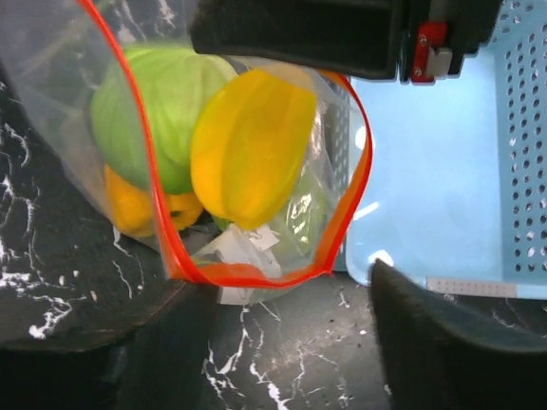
Would the tool's pointing direction hit within 4 centimetres of the green round food at pixel x=178, y=80? (Y/N) N
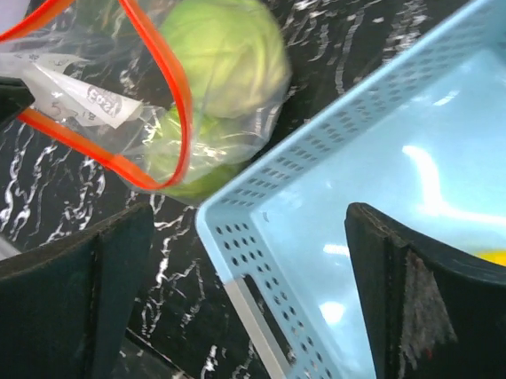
Would the tool's pointing direction hit within 5 centimetres of the green round food at pixel x=225, y=41? (Y/N) Y
